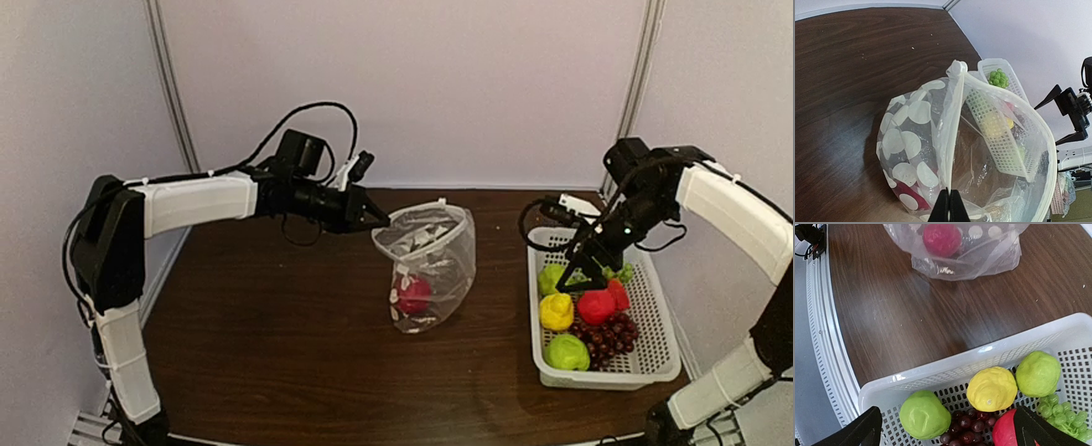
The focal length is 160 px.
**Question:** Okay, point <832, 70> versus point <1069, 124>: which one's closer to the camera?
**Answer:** point <832, 70>

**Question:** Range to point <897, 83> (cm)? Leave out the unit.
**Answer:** 30.1

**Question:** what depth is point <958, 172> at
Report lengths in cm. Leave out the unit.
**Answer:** 32.9

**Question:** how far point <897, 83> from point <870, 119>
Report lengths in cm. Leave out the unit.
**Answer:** 9.6

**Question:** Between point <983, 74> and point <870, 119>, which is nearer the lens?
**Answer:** point <870, 119>

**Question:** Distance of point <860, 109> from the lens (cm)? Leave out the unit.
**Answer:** 23.4

